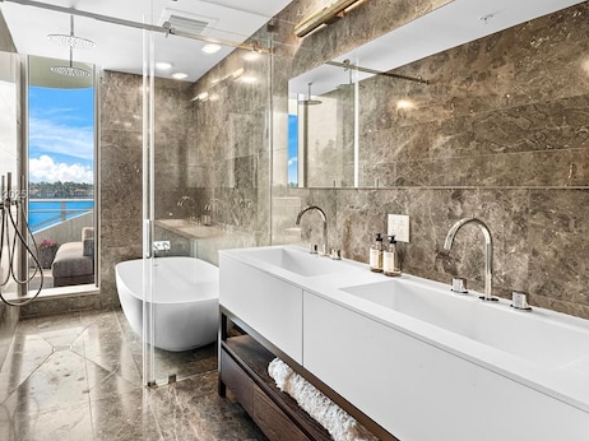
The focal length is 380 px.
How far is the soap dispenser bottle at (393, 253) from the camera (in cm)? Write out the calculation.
Edge pixels: (390, 235), (392, 276)
True size ≈ 18.5 cm
Apparent size = √((392 - 390)² + (276 - 235)²) = 41 px
Distance = focal length × true size / apparent size = 380 × 18.5 / 41 = 171.5 cm
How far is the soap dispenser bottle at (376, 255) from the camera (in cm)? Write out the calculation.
Edge pixels: (376, 233), (375, 272)
True size ≈ 18.4 cm
Apparent size = √((376 - 375)² + (272 - 233)²) = 39 px
Distance = focal length × true size / apparent size = 380 × 18.4 / 39 = 179.3 cm
